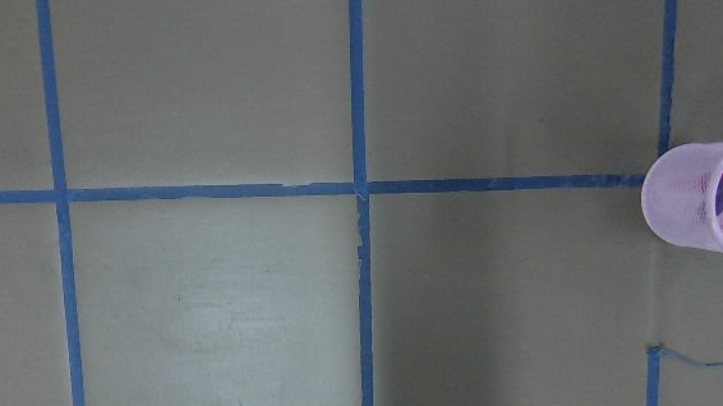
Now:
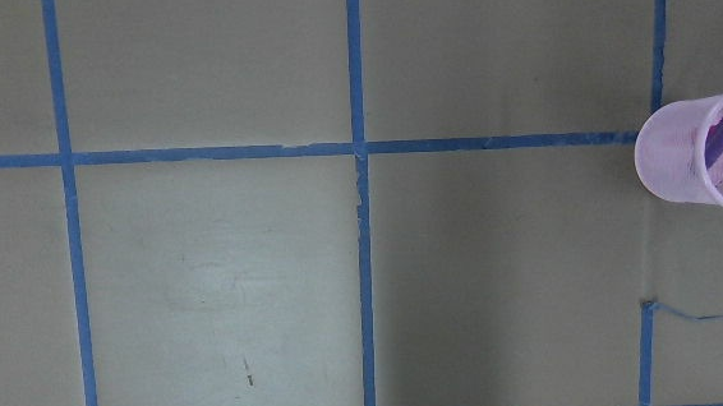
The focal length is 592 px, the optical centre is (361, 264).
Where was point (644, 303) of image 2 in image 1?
[651, 348]
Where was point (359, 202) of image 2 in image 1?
[360, 243]
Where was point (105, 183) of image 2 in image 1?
[100, 220]
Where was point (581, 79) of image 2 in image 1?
[588, 121]
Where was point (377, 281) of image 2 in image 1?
[378, 323]
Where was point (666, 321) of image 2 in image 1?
[673, 367]
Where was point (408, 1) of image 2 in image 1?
[412, 41]
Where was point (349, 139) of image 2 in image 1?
[350, 179]
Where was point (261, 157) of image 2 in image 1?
[260, 196]
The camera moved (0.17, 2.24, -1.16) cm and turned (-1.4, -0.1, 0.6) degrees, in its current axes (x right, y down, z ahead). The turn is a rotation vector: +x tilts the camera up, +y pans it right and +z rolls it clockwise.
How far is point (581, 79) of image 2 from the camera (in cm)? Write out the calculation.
In image 1: (588, 121)
Lens distortion: small
With the camera's turn undone = (588, 121) rotated by (1.4, 0.1, -0.6) degrees = (589, 103)
Shift in y = 103 - 79 = 24 px
Pixels from centre = 103 - 264 = -161 px
Depth = (focal length * move down - pixels from centre * move ahead) / shift = (592 * 2.24 - (-161) * (-1.16)) / 24 = (1326.08 - 186.76) / 24 = 1139.32 / 24 = 47.5 cm
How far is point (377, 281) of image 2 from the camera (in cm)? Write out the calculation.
In image 1: (378, 323)
Lens distortion: small
With the camera's turn undone = (378, 323) rotated by (1.4, 0.1, -0.6) degrees = (380, 308)
Shift in y = 308 - 281 = 27 px
Pixels from centre = 308 - 264 = 44 px
Depth = (focal length * move down - pixels from centre * move ahead) / shift = (592 * 2.24 - 44 * (-1.16)) / 27 = (1326.08 - (-51.04)) / 27 = 1377.12 / 27 = 51.0 cm
